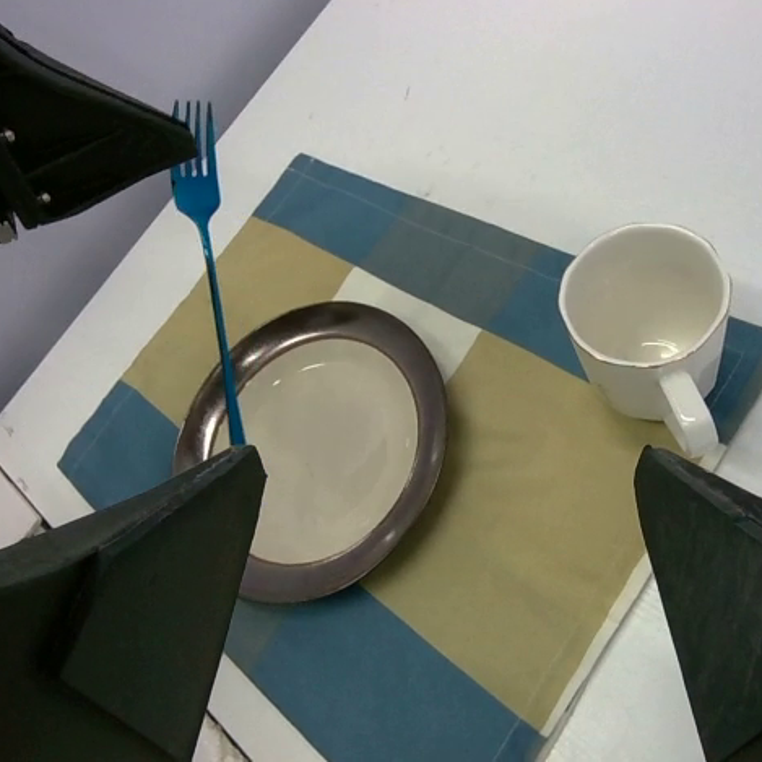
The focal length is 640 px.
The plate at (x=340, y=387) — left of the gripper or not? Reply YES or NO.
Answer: YES
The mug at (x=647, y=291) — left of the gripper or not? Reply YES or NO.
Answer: NO
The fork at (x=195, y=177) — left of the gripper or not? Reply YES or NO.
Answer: YES
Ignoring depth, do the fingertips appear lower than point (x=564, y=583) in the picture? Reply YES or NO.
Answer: NO.
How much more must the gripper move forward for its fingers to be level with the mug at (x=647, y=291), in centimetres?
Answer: About 18.7 cm.
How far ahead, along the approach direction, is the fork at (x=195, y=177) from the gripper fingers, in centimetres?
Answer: 19.6 cm.
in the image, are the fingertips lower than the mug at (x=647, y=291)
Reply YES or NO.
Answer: YES.
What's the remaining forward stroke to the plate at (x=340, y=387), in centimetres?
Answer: 22.4 cm in the pointing direction.
